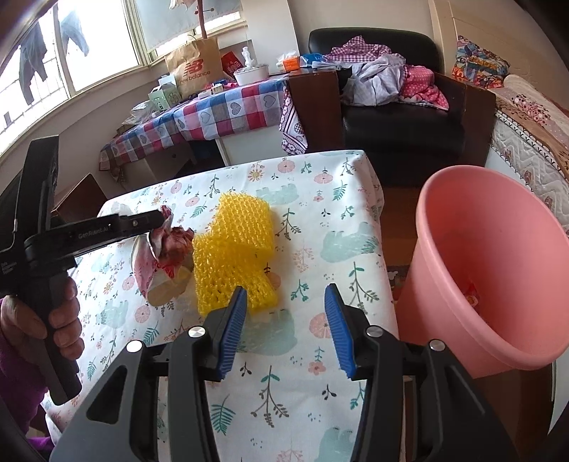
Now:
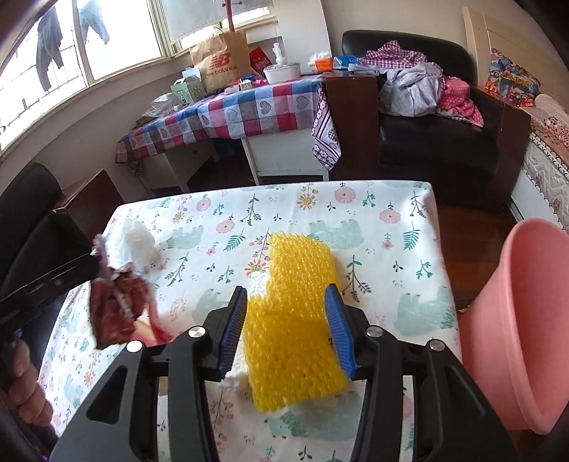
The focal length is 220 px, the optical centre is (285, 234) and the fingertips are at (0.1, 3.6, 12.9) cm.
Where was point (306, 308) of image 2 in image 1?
[239, 236]
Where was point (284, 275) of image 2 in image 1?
[225, 217]
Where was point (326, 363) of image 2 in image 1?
[257, 280]
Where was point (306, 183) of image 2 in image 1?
[256, 161]
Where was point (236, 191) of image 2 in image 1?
[201, 174]
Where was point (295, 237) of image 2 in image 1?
[239, 195]
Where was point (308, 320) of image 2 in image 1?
[239, 243]
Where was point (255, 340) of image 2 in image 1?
[201, 261]
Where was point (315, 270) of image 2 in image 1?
[250, 214]
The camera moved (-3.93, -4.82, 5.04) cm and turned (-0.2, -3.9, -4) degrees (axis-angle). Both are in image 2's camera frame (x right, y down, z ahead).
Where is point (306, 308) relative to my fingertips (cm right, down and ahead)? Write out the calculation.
Same point in image 1: (239, 236)
Lens distortion: small
Corrected for the turn = (239, 236) rotated by (0.2, 3.9, 4) degrees = (254, 233)
Disparity in y = 233 - 308 = -75 px
Pixels from centre = 233 - 234 = -1 px
Depth = (focal length * move down - pixels from centre * move ahead) / disparity = (220 * (-4.82) - (-1) * 5.04) / (-75) = (-1060.4 - (-5.04)) / (-75) = -1055.36 / (-75) = 14.1 cm
Right of the camera: about 1.4 cm
Down from the camera: about 4.9 cm
Offset = (right, down, depth) - fingertips = (1.4, 4.9, 14.1) - (0.1, 3.6, 12.9) = (1.3, 1.3, 1.2) cm
Would the fingertips close on that exact spot? maybe
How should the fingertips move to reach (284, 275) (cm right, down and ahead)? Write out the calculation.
Same point in image 1: (225, 217)
Lens distortion: small
Corrected for the turn = (225, 217) rotated by (0.2, 3.9, 4) degrees = (242, 213)
Disparity in y = 213 - 275 = -62 px
Pixels from centre = 213 - 234 = -21 px
Depth = (focal length * move down - pixels from centre * move ahead) / disparity = (220 * (-4.82) - (-21) * 5.04) / (-62) = (-1060.4 - (-105.84)) / (-62) = -954.56 / (-62) = 15.4 cm
Right of the camera = (x - centre x) * depth / focal length = (284 - 285) * 15.4 / 220 = -0.1 cm
Down from the camera = (y - centre y) * depth / focal length = (275 - 234) * 15.4 / 220 = 2.9 cm
Offset = (right, down, depth) - fingertips = (-0.1, 2.9, 15.4) - (0.1, 3.6, 12.9) = (-0.2, -0.7, 2.5) cm
Would the fingertips close on that exact spot? no
